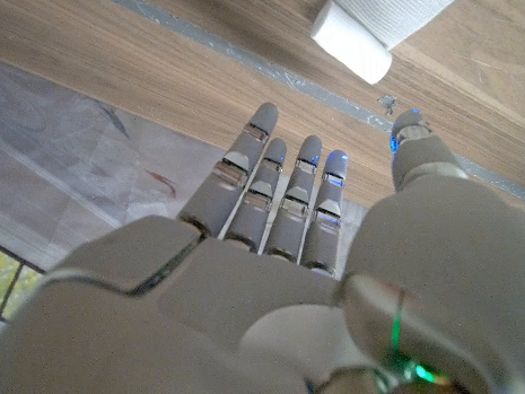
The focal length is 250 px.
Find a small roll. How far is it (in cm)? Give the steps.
Position in the image: (353, 42)
Opposite edges: (318, 17), (384, 73)
Apparent size = √((384 - 318)² + (73 - 17)²) = 87 px
Physical size ≈ 5.4 cm
Depth = focal length · physical size / apparent size = 250 · 5.4 / 87 = 15.5 cm
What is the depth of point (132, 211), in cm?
40.0
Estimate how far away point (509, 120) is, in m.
0.203
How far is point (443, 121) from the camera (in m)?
0.226
